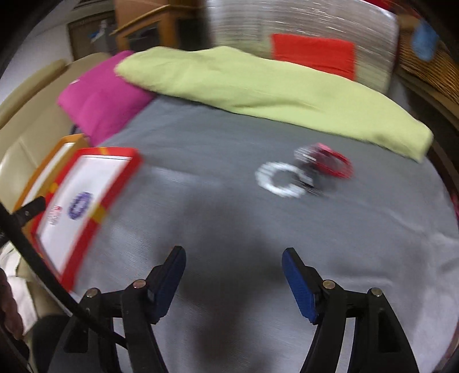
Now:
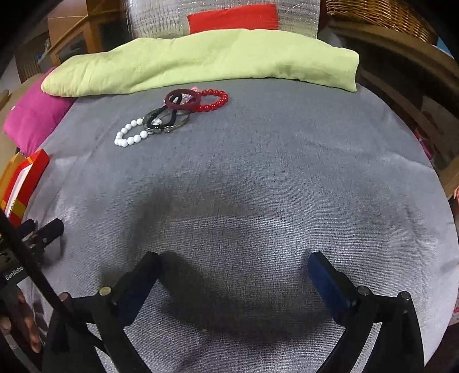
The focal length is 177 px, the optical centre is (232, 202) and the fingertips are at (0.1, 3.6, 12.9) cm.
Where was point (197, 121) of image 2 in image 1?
[338, 189]
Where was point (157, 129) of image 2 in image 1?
[308, 187]
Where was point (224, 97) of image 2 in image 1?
[351, 166]
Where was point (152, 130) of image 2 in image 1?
[303, 186]
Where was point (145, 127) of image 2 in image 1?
[297, 181]
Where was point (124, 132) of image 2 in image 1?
[272, 176]
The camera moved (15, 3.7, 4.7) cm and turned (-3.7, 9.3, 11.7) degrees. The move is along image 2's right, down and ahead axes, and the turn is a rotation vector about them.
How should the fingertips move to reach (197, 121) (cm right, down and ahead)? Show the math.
In image 1: (338, 189)
Lens distortion: too large to triangulate
Estimated depth ≈ 19.7 cm
Right of the camera ≈ -4.2 cm
Down from the camera ≈ -9.8 cm
From the fingertips = (right, down, depth) - fingertips = (-4.2, -9.8, 19.7) - (0.1, 3.6, 12.9) = (-4.3, -13.4, 6.8) cm
If I closed now, would that point be between the fingertips? no
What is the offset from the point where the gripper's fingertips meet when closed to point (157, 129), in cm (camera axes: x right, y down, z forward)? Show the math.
In image 1: (308, 187)
Lens distortion: too large to triangulate
Estimated depth ≈ 18.2 cm
Right of the camera ≈ -8.8 cm
Down from the camera ≈ -8.6 cm
From the fingertips = (right, down, depth) - fingertips = (-8.8, -8.6, 18.2) - (0.1, 3.6, 12.9) = (-8.9, -12.2, 5.3) cm
If I closed now, would that point be between the fingertips? no
